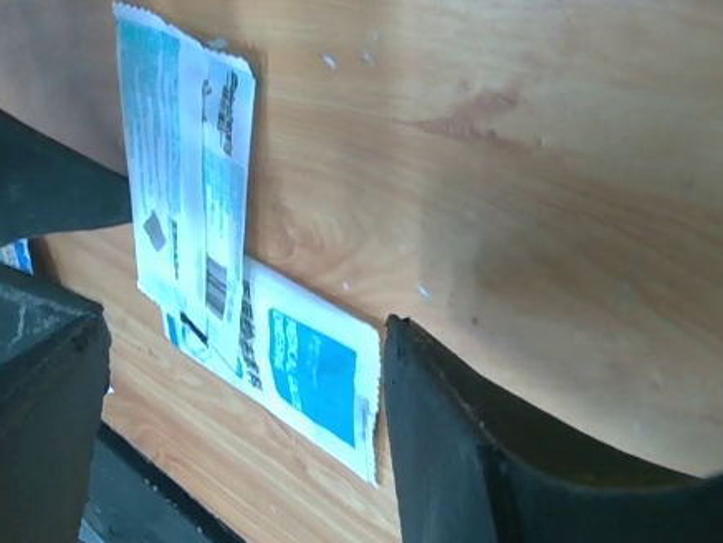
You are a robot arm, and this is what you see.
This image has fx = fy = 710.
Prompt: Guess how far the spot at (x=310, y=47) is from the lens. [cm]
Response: 15.1 centimetres

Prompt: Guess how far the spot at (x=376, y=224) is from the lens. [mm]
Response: 161 millimetres

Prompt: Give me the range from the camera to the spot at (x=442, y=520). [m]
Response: 0.091 metres

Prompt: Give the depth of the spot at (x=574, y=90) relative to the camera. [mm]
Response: 117 millimetres

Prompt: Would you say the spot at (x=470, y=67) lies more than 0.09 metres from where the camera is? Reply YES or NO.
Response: YES

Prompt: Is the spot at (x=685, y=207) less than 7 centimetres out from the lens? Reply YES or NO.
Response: NO

